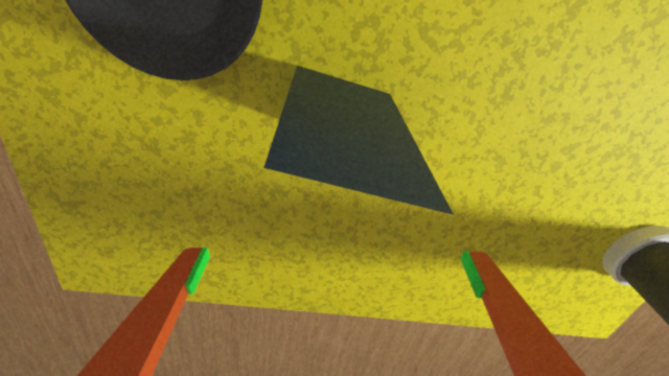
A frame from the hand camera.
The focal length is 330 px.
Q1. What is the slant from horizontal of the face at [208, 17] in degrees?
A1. 2

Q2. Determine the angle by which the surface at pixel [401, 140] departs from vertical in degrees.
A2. 0

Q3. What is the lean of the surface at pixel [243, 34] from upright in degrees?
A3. 53

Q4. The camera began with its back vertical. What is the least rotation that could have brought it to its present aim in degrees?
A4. 57

